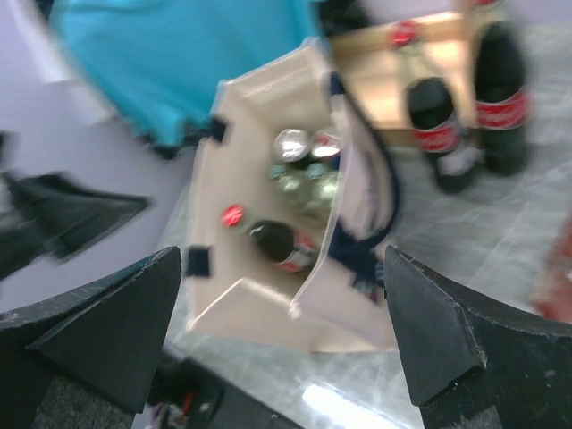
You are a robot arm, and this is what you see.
[request] Suppose someone pokes the cola bottle at (440, 133) so it slides right in the picture; does it go away from the centre or toward the centre of the frame?
[reply] away from the centre
[request] Turn the image upside down: which of the red cap at (404, 31) or the cola bottle at (440, 133) would now appear higher?
[reply] the cola bottle
[request] If a scanner read this picture from top to bottom, which of the cola bottle at (440, 133) or the red cap at (404, 31) would get scanned first?
[reply] the red cap
